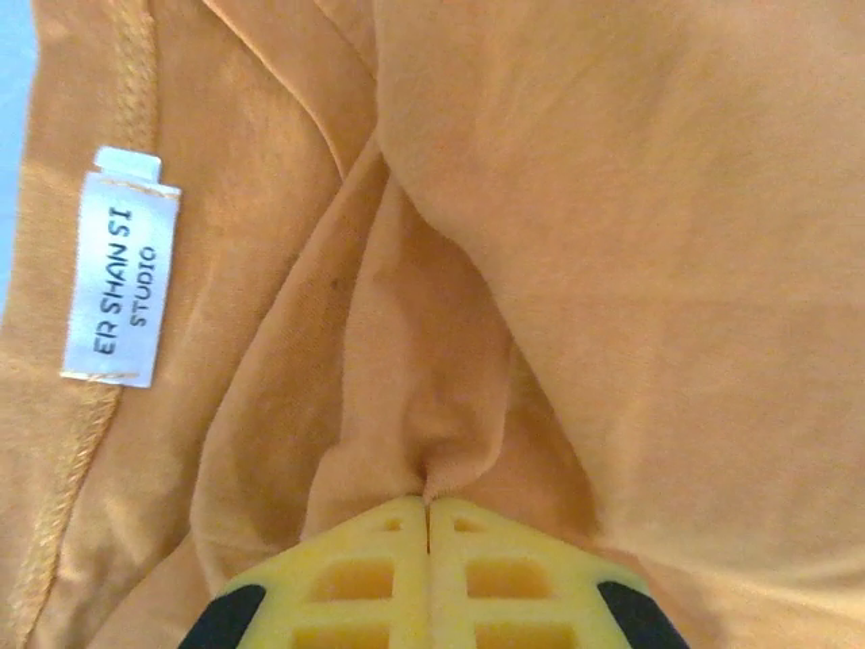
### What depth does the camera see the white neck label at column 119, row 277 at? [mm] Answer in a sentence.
From the viewpoint of this photo, the white neck label at column 119, row 277 is 106 mm away.

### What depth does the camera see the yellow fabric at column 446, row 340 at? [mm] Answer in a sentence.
From the viewpoint of this photo, the yellow fabric at column 446, row 340 is 102 mm away.

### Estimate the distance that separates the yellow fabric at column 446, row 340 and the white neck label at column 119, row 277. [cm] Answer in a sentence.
The distance separating the yellow fabric at column 446, row 340 and the white neck label at column 119, row 277 is roughly 6.7 cm.

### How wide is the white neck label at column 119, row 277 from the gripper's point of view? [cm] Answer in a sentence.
Edge to edge, the white neck label at column 119, row 277 spans 1.8 cm.

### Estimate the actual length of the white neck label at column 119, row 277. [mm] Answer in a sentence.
The actual length of the white neck label at column 119, row 277 is close to 47 mm.

